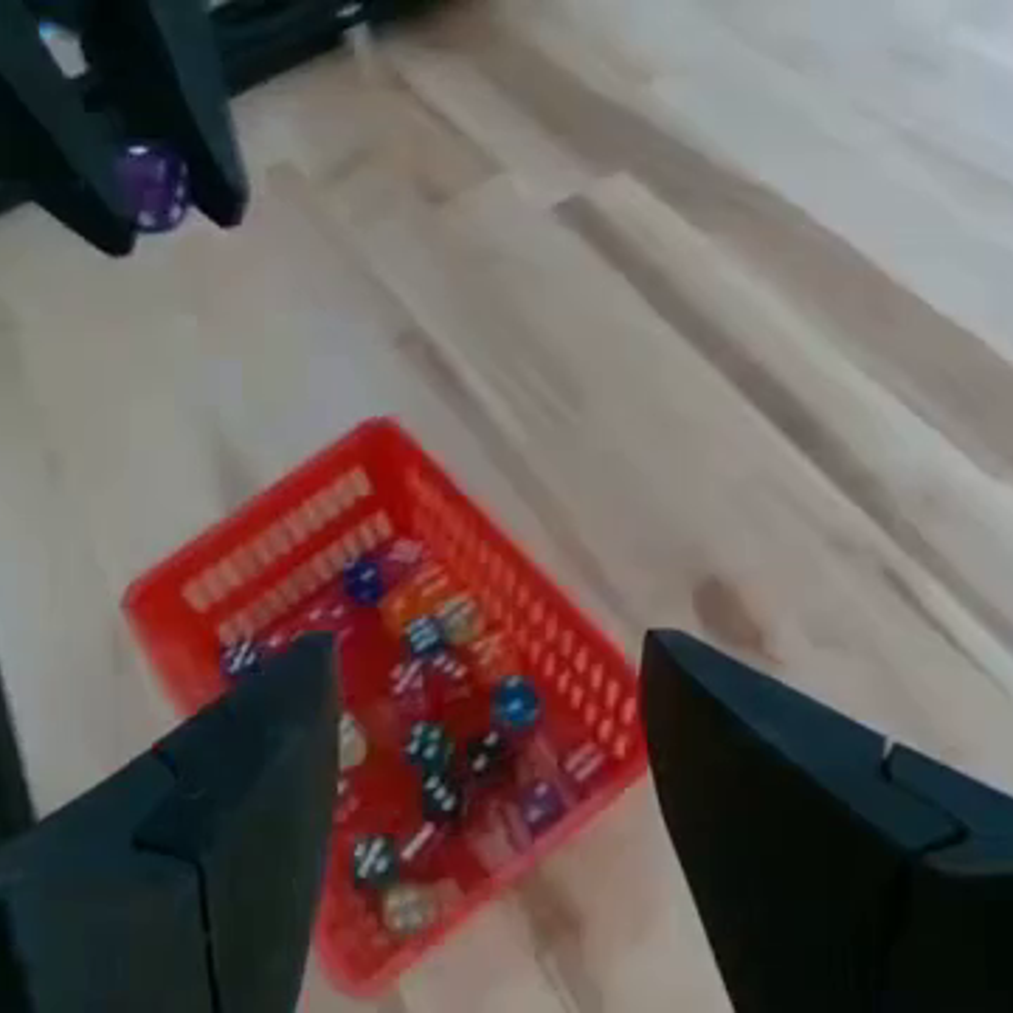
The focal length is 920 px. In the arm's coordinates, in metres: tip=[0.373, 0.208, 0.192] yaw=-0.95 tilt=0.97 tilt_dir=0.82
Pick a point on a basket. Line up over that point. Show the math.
Basket: pixel (386, 690)
Spot straight below the gripper: (641, 927)
Error right in the picture ≈ -0.078 m
Error up in the picture ≈ 0.078 m
Picture right, in the arm's axes = (cos(yaw), sin(yaw)) = (cos(-0.95), sin(-0.95)) = (0.582, -0.813)
Picture up, in the arm's axes = (-sin(yaw), cos(yaw)) = (0.813, 0.582)
Move = error right × picture right + error up × picture up = -0.078 × (0.582, -0.813) + 0.078 × (0.813, 0.582) = (0.018, 0.109) m
Target = tip + move = (0.373, 0.208) + (0.018, 0.109) = (0.391, 0.317) m
Distance to move = √(0.018² + 0.109²) = 0.110 m
Lined up before the move (within 0.02 m)? 0.110 ≥ 0.02, so no
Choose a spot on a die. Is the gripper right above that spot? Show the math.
Die: pixel (153, 187)
Spot straight below the gripper: (641, 927)
Error right in the picture ≈ -0.059 m
Error up in the picture ≈ 0.095 m
Picture right, in the arm's axes = (cos(yaw), sin(yaw)) = (cos(-0.95), sin(-0.95)) = (0.582, -0.813)
Picture up, in the arm's axes = (-sin(yaw), cos(yaw)) = (0.813, 0.582)
Move = error right × picture right + error up × picture up = -0.059 × (0.582, -0.813) + 0.095 × (0.813, 0.582) = (0.043, 0.103) m
Target = tip + move = (0.373, 0.208) + (0.043, 0.103) = (0.416, 0.311) m
Distance to move = √(0.043² + 0.103²) = 0.112 m
Lined up (within 0.02 m)? 0.112 ≥ 0.02, so no
